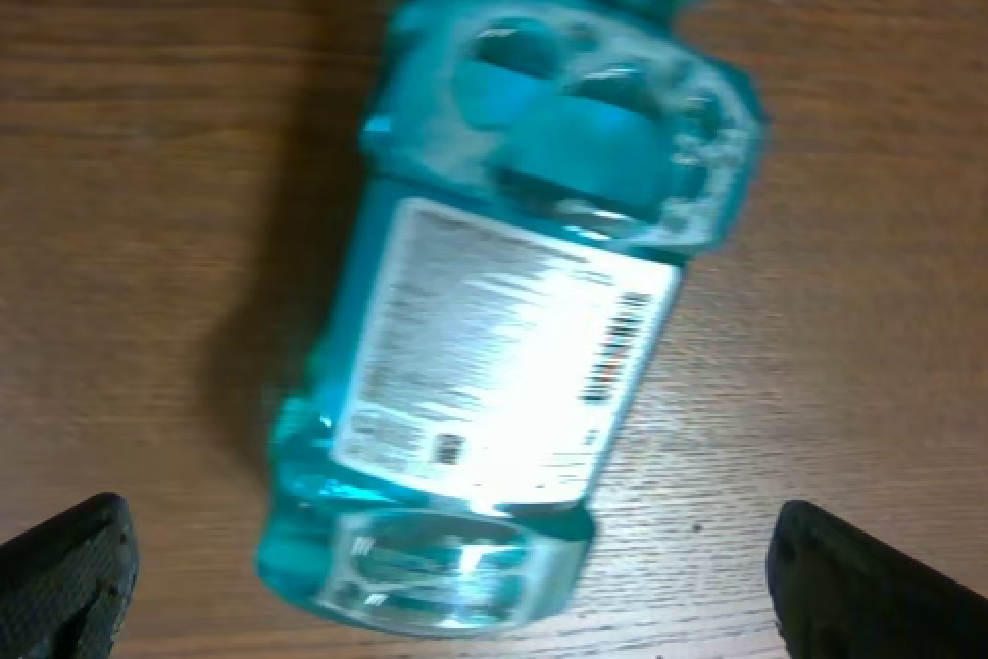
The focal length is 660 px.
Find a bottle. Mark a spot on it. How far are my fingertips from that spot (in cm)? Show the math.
Where the fingertips would meet: pixel (448, 532), depth ≈ 9.5 cm
Bottle: pixel (562, 137), depth ≈ 11.7 cm
Ahead = object depth − fingertip depth = 11.7 − 9.5 = 2.2 cm
Right of the fingertips ≈ 2.0 cm
Down from the fingertips ≈ -6.2 cm
Straight-line distance = √(ahead² + right² + down²) = √(2.2² + 2.0² + (-6.2)²) = 6.9 cm
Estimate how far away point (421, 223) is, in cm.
12.0
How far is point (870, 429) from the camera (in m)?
0.200
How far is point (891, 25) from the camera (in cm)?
16.0
